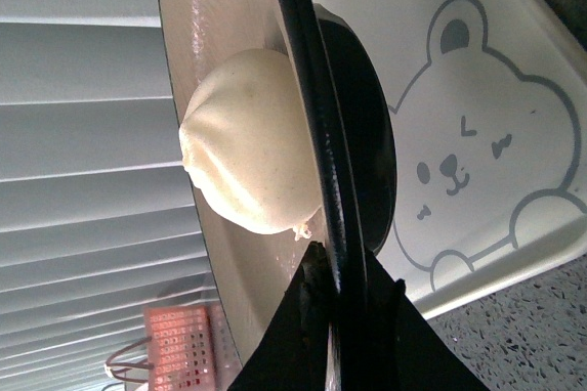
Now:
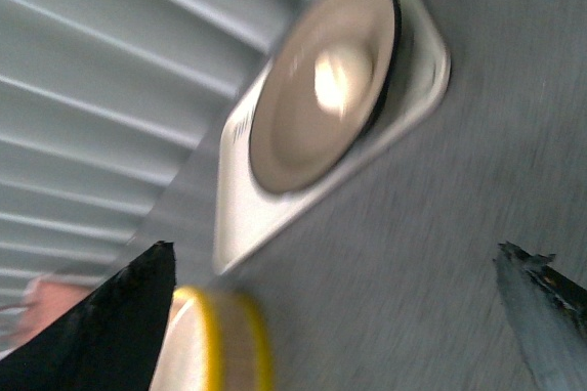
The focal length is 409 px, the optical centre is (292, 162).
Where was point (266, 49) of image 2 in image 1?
hidden
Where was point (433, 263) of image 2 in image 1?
out of view
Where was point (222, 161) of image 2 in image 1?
hidden
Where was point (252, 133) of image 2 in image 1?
hidden
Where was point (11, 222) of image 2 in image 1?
[96, 275]
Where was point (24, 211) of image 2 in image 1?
[100, 265]
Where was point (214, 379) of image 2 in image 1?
out of view
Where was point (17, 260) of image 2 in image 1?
[122, 296]
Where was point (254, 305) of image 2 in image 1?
out of view
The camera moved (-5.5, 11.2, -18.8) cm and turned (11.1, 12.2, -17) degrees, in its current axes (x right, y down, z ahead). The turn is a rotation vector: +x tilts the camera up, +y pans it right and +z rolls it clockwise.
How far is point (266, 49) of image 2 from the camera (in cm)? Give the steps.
In image 1: hidden, so can't triangulate
Depth by eye ≈ 64.0 cm
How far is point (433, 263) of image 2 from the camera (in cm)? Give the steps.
In image 1: out of view, so can't triangulate
Depth by eye ≈ 26.2 cm
